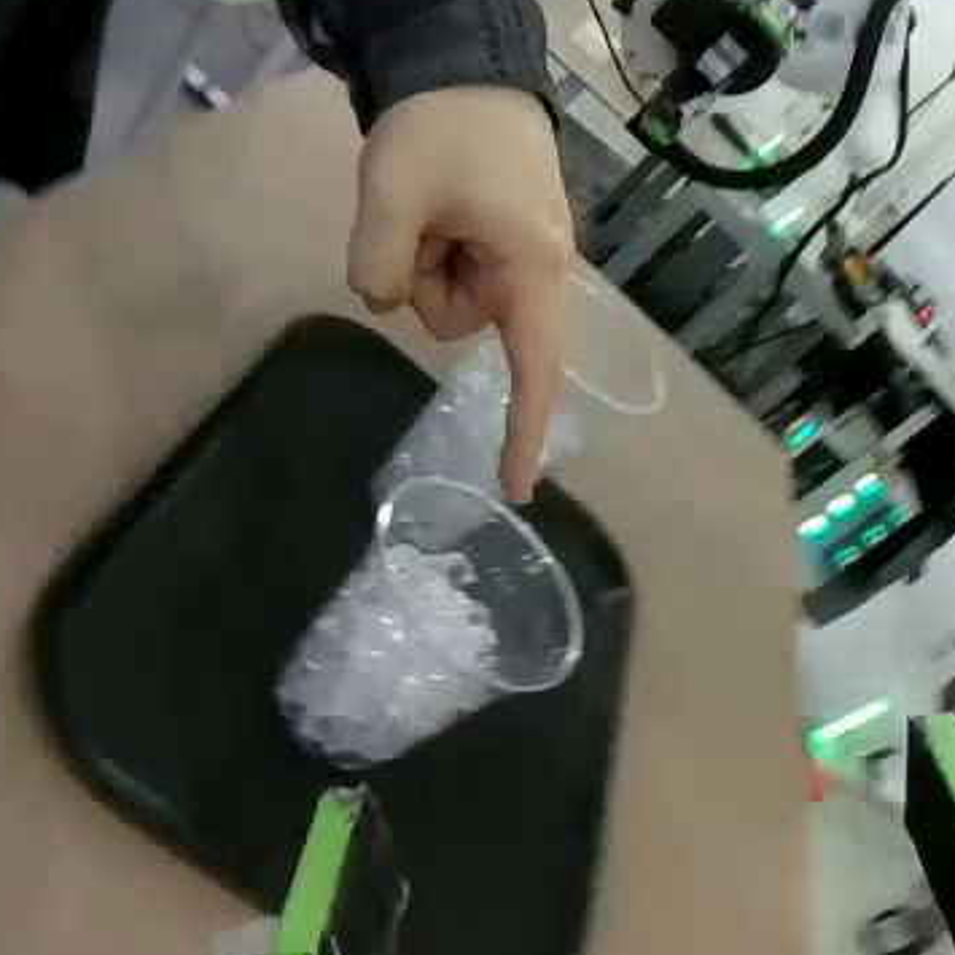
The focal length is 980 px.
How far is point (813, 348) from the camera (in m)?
2.480
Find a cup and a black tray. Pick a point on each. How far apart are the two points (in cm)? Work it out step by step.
Cup: pixel (442, 558), depth ~ 38.7 cm
Black tray: pixel (168, 620), depth ~ 36.7 cm
Offset in the image plane ~ 11.6 cm
Depth offset = 38.7 - 36.7 = 2.0 cm
Distance = sqrt(offset in the image plane**2 + depth offset**2) = sqrt(11.6**2 + 2.0**2) = 11.8 cm
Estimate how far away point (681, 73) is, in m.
0.605
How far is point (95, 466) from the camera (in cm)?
38.4
